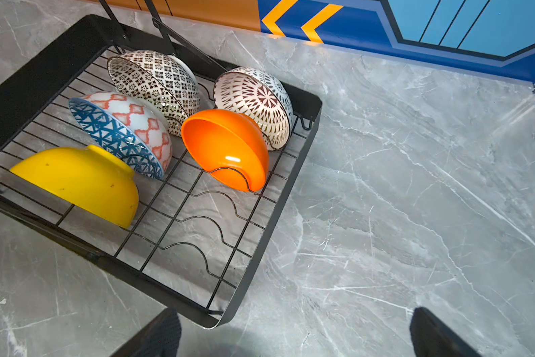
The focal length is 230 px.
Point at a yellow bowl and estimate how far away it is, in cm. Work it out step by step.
Pixel: (87, 176)
Edges: (67, 201), (95, 146)
Size in the image = √((95 - 67)² + (201 - 146)²) = 62 px
Actual size ≈ 6.7 cm
Depth = focal length · actual size / size in the image = 230 · 6.7 / 62 = 24.9 cm
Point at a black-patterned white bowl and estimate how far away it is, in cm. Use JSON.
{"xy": [249, 92], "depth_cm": 27.1}
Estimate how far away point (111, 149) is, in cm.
27.1
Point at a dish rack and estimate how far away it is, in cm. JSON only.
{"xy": [190, 248], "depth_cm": 30.4}
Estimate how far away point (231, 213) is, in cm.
32.2
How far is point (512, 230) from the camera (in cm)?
32.7
